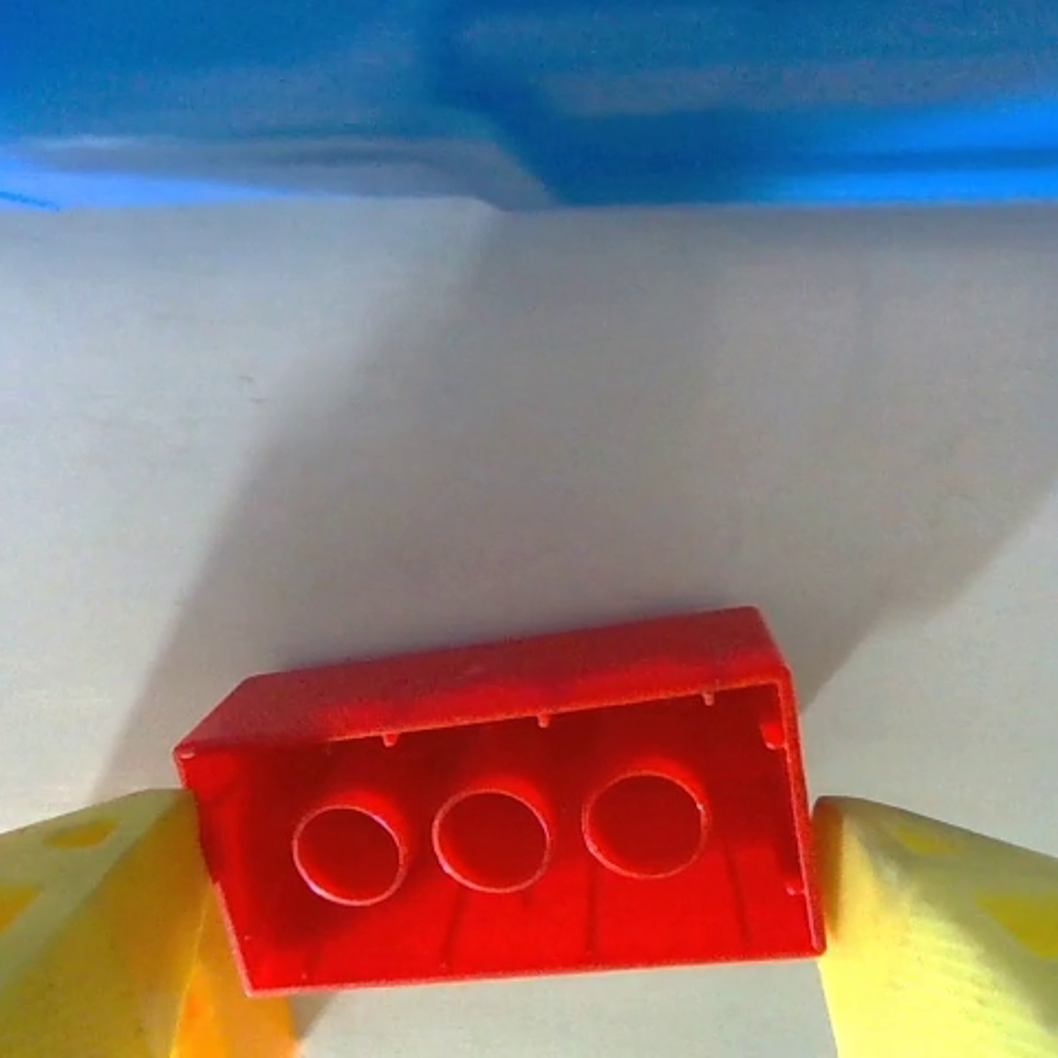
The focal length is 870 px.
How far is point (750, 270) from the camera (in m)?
0.097
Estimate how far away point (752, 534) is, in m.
0.104
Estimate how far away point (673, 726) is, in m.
0.092
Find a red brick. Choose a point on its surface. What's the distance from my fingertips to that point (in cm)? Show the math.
Where the fingertips would meet: pixel (508, 838), depth ~ 9.4 cm
Red brick: pixel (501, 805), depth ~ 9.1 cm
Ahead = object depth - fingertip depth = 9.1 - 9.4 = -0.3 cm
Right of the fingertips ~ -0.1 cm
Down from the fingertips ~ -0.4 cm
Total distance = sqrt(ahead**2 + right**2 + down**2) = sqrt((-0.3)**2 + (-0.1)**2 + (-0.4)**2) = 0.5 cm
